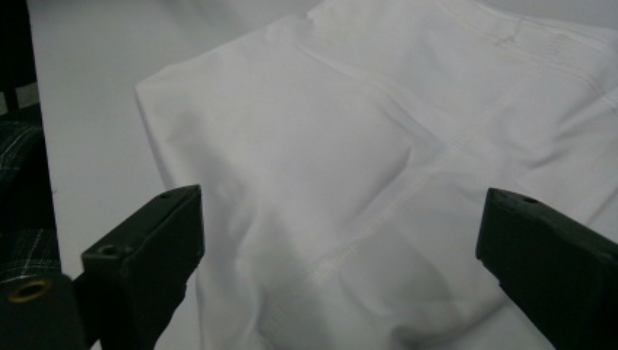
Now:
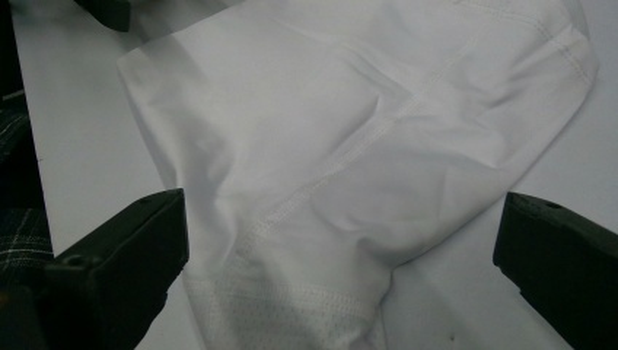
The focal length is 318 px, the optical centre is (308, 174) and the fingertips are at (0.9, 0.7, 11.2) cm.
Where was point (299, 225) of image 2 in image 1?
[328, 304]
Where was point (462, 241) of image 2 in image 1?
[500, 322]
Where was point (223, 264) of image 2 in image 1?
[245, 344]
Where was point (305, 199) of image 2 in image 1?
[333, 270]
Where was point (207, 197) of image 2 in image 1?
[228, 256]
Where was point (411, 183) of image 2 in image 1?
[447, 254]
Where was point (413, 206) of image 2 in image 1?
[449, 283]
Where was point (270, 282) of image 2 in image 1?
out of view
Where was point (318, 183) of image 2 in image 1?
[346, 250]
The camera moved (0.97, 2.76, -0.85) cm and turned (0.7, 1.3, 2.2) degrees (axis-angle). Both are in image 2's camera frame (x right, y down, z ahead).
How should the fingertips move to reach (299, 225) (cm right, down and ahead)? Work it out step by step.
Same point in image 1: (328, 304)
Lens distortion: small
With the camera's turn undone = (328, 304) rotated by (-0.7, -1.3, -2.2) degrees = (326, 308)
Disparity in y = 308 - 225 = 83 px
Pixels from centre = 308 - 174 = 134 px
Depth = (focal length × move down - pixels from centre × move ahead) / disparity = (318 × 2.76 - 134 × (-0.85)) / 83 = (877.68 - (-113.9)) / 83 = 991.58 / 83 = 11.9 cm
Right of the camera = (x - centre x) × depth / focal length = (299 - 308) × 11.9 / 318 = -0.3 cm
Down from the camera = (y - centre y) × depth / focal length = (225 - 174) × 11.9 / 318 = 1.9 cm
From the fingertips = (right, down, depth) - fingertips = (-0.3, 1.9, 11.9) - (0.9, 0.7, 11.2) = (-1.2, 1.2, 0.7) cm
Between the fingers? maybe
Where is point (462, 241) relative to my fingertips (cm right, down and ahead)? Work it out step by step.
Same point in image 1: (500, 322)
Lens distortion: small
With the camera's turn undone = (500, 322) rotated by (-0.7, -1.3, -2.2) degrees = (497, 317)
Disparity in y = 317 - 241 = 76 px
Pixels from centre = 317 - 174 = 143 px
Depth = (focal length × move down - pixels from centre × move ahead) / disparity = (318 × 2.76 - 143 × (-0.85)) / 76 = (877.68 - (-121.55)) / 76 = 999.23 / 76 = 13.1 cm
Right of the camera = (x - centre x) × depth / focal length = (462 - 308) × 13.1 / 318 = 6.3 cm
Down from the camera = (y - centre y) × depth / focal length = (241 - 174) × 13.1 / 318 = 2.8 cm
From the fingertips = (right, down, depth) - fingertips = (6.3, 2.8, 13.1) - (0.9, 0.7, 11.2) = (5.4, 2.1, 1.9) cm
Between the fingers? no
